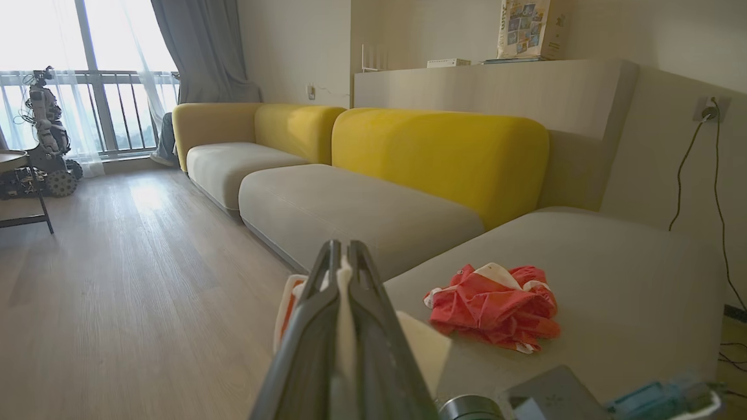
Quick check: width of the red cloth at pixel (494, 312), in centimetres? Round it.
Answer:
13 centimeters
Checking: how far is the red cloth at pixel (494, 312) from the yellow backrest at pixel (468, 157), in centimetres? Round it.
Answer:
84 centimeters
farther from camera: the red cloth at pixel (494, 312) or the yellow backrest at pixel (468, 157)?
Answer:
the yellow backrest
